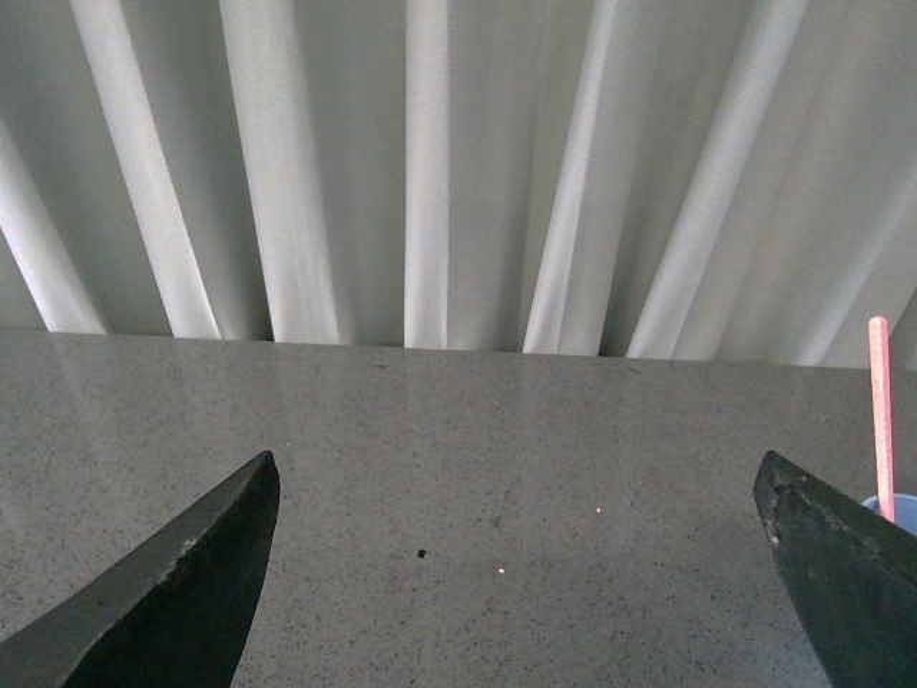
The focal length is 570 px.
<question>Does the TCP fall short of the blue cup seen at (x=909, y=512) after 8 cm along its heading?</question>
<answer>yep</answer>
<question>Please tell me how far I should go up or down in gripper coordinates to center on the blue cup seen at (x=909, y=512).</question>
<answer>18.1 cm down</answer>
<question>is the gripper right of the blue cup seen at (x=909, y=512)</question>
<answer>nope</answer>
